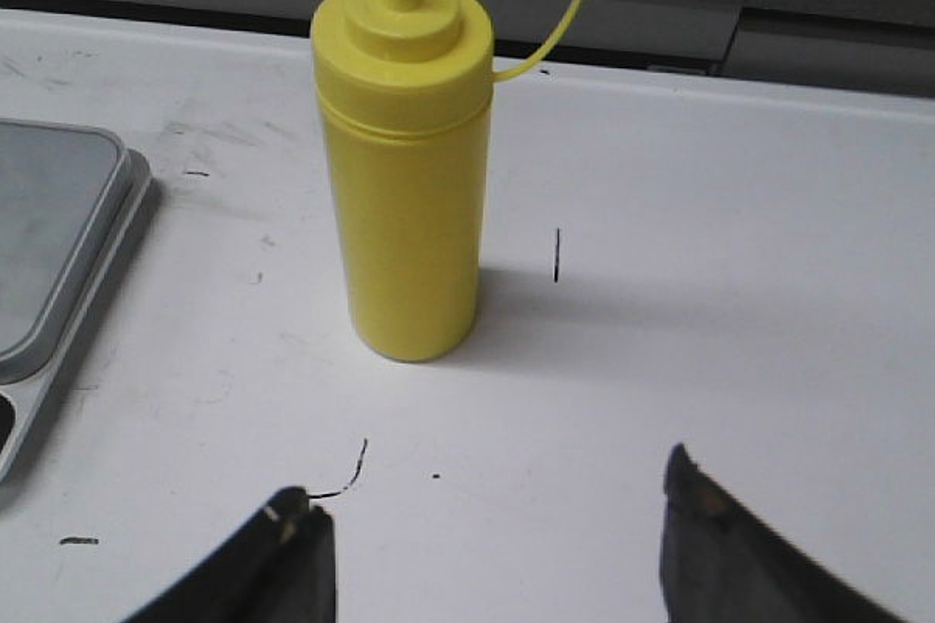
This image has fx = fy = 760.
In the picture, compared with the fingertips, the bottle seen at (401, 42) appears higher.
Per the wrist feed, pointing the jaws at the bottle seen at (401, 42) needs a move up.
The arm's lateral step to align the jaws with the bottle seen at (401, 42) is 2.8 centimetres left.
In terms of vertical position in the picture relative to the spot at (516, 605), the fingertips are further up.
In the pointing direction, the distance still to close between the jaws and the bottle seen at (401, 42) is 15.4 centimetres.
